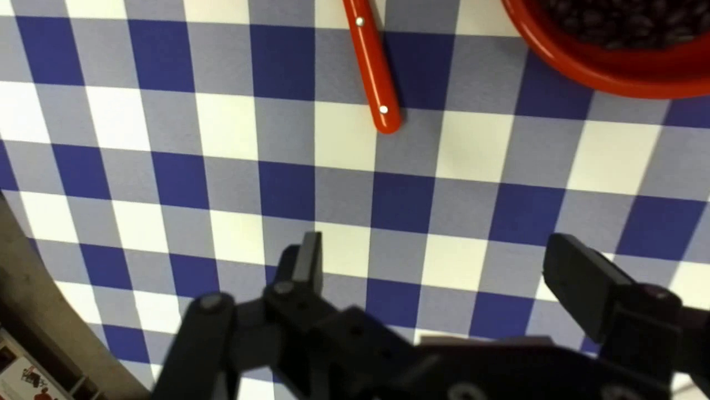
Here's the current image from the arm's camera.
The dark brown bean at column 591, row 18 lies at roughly 0.195 meters from the camera.
